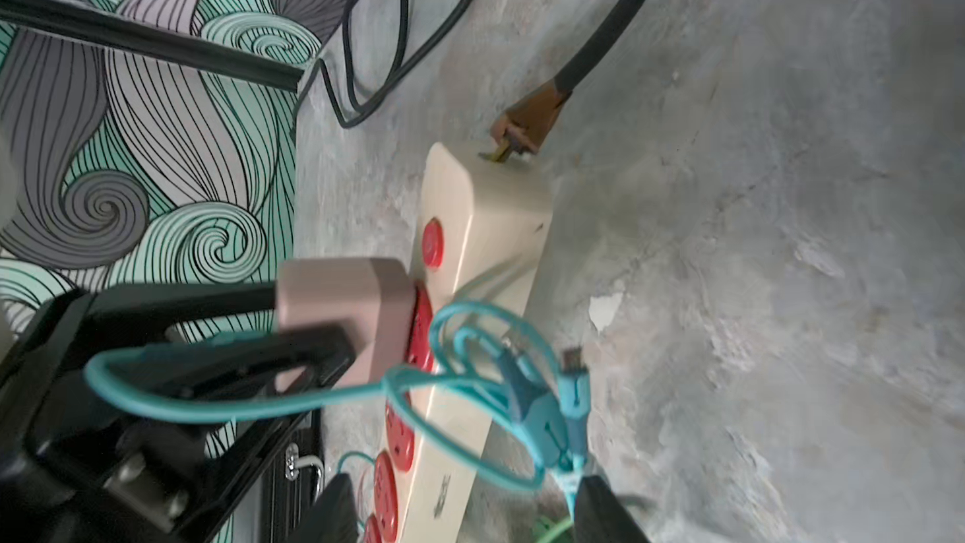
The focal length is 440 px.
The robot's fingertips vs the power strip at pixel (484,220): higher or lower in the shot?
lower
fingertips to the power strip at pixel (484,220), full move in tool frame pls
right: 0.7 cm; up: 3.2 cm; forward: 6.7 cm
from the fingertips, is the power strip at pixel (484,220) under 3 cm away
no
